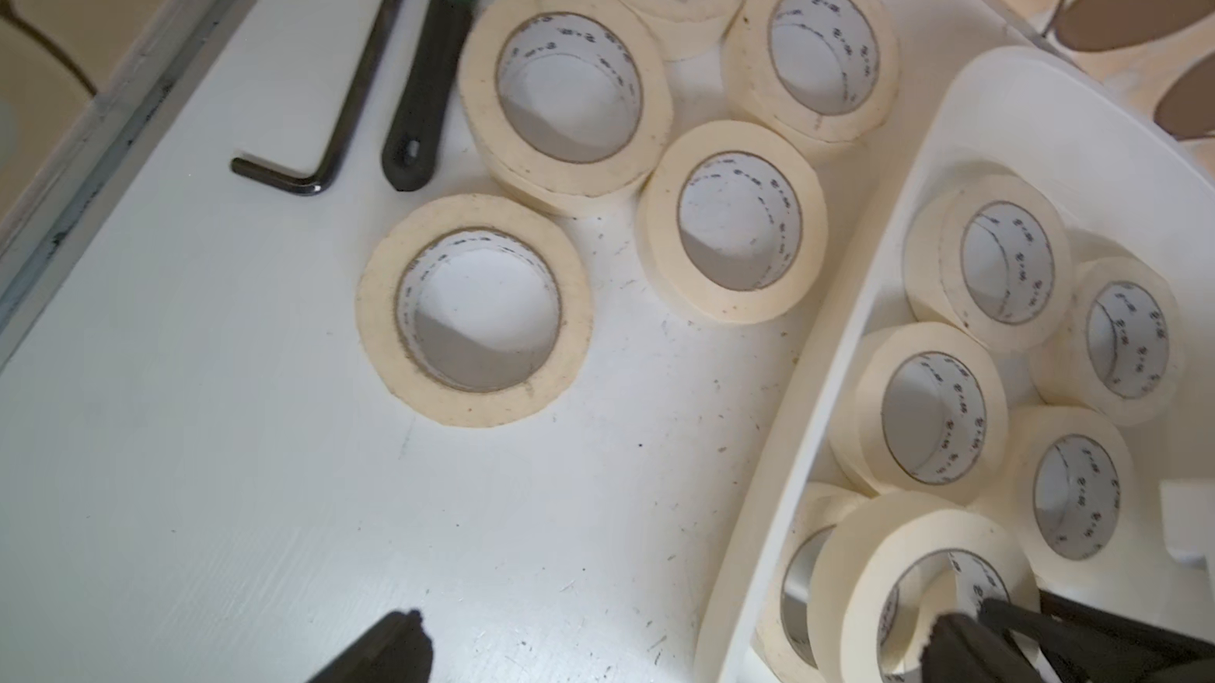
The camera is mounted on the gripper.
Work out how far the roll at column 730, row 221 is from the camera's viewpoint. I need it in m. 0.349 meters.
open gripper how much for the roll at column 730, row 221? I need it in m. 0.119 meters.
